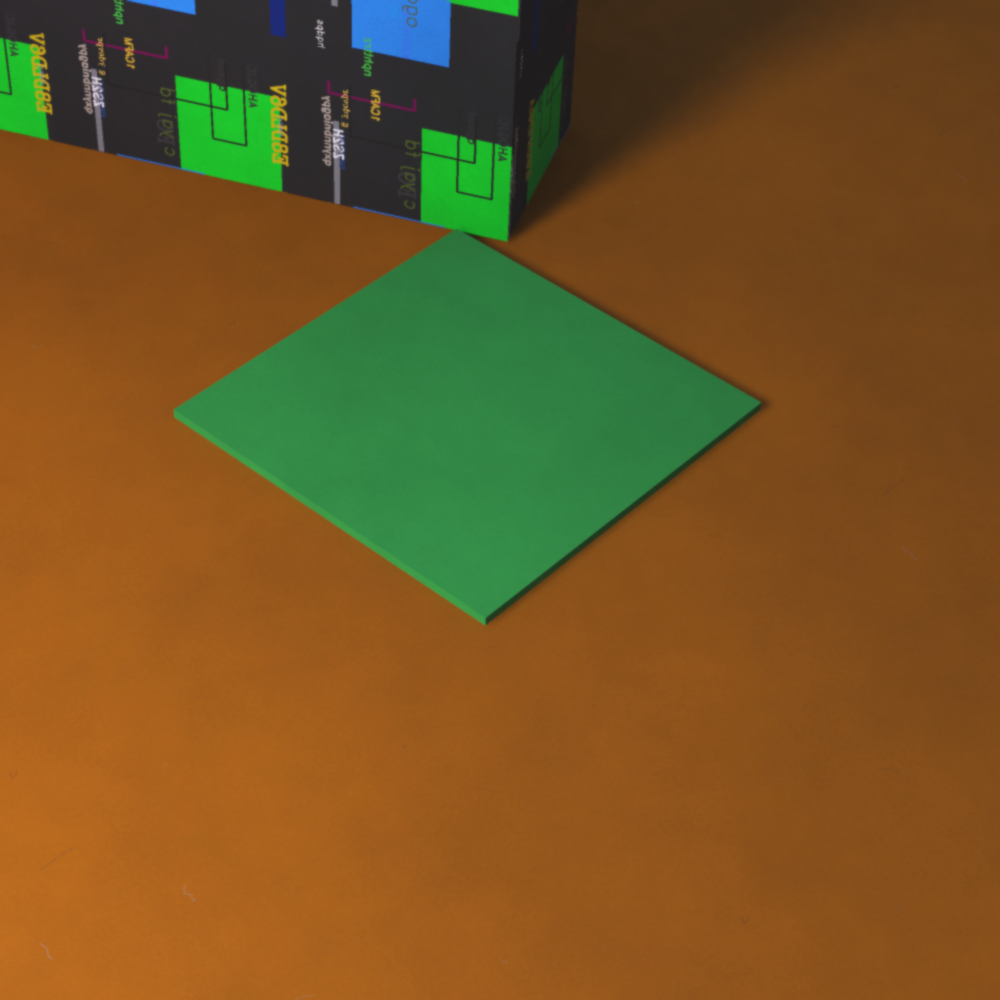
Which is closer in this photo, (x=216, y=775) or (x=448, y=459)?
(x=216, y=775)

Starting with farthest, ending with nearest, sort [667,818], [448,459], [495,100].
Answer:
[495,100]
[448,459]
[667,818]

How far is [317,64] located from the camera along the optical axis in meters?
0.646

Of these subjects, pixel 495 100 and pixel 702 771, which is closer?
pixel 702 771

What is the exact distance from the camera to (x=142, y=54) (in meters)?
0.663

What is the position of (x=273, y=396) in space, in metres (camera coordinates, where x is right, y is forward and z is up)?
(-0.058, 0.612, 0.026)

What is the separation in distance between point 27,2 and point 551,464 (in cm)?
20.3

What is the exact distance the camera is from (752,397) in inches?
24.35

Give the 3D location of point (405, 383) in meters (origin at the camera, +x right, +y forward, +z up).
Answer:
(-0.024, 0.618, 0.030)

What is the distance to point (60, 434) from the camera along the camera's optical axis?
0.603 meters

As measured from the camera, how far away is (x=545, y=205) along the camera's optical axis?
26.78 inches

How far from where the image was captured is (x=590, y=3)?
759 millimetres

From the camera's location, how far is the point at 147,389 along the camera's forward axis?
2.023 feet

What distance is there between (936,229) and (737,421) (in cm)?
10.7

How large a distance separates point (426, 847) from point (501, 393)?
146mm

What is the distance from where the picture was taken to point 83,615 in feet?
1.830

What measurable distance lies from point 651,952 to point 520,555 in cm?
11.5

